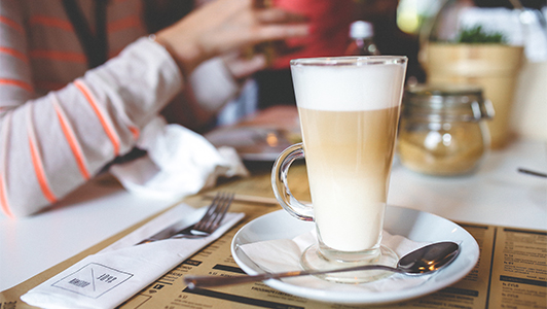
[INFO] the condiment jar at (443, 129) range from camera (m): 0.508
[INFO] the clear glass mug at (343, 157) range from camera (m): 0.297
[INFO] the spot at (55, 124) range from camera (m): 0.435
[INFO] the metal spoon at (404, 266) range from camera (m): 0.280
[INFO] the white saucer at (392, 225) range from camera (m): 0.345
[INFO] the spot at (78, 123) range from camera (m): 0.437
